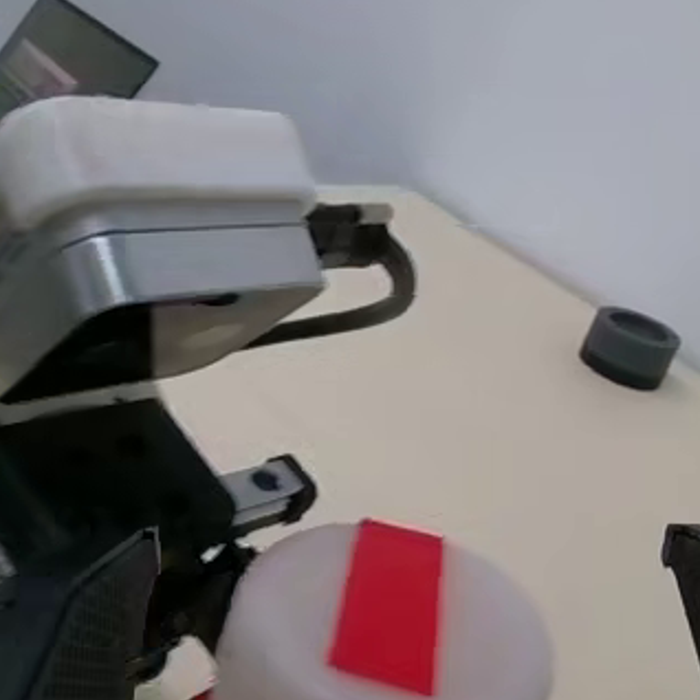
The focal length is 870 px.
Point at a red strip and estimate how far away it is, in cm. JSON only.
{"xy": [388, 624], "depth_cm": 9.4}
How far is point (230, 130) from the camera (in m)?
0.117
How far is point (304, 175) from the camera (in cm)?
12.4
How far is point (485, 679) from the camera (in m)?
0.092
